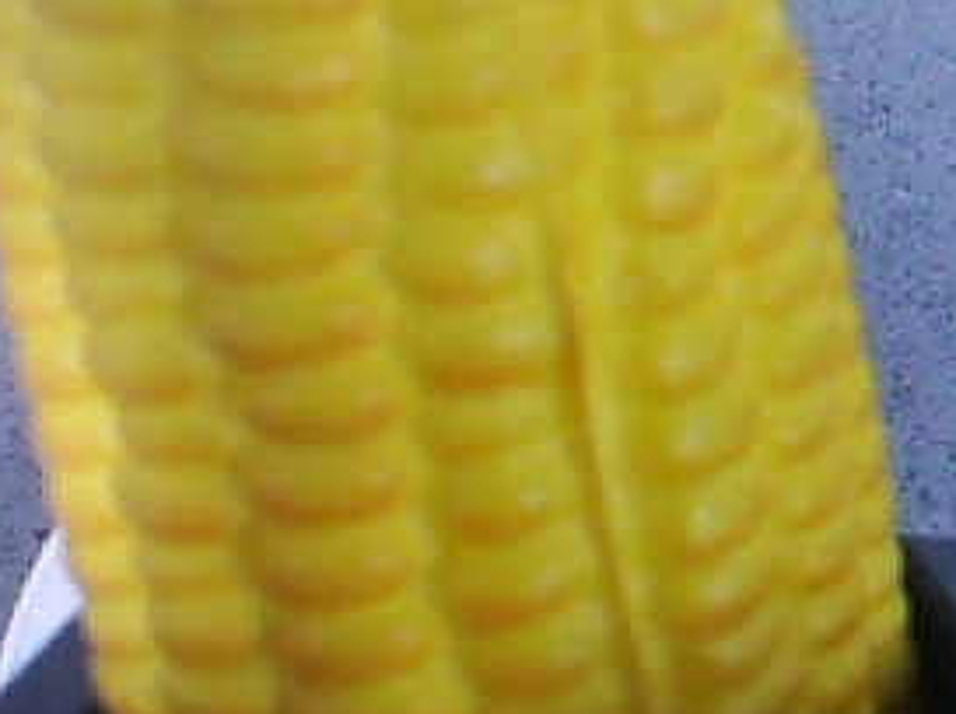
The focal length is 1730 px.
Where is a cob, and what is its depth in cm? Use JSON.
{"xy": [414, 208], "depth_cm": 8.3}
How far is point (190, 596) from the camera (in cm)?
8.9
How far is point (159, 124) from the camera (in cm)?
8.3
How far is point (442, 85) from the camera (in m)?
0.08
